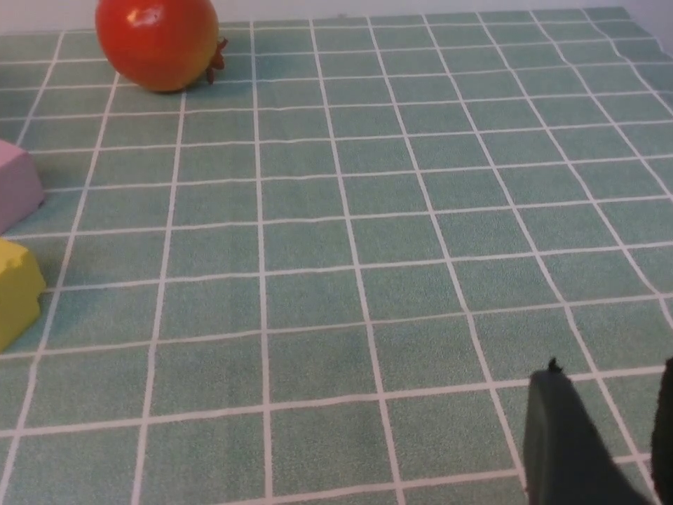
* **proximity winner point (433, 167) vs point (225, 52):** point (433, 167)
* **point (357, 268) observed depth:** 13 inches
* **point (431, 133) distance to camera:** 17 inches
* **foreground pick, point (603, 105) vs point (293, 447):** point (293, 447)
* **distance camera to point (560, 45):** 20 inches
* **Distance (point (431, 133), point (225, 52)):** 7 inches
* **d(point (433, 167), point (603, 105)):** 6 inches
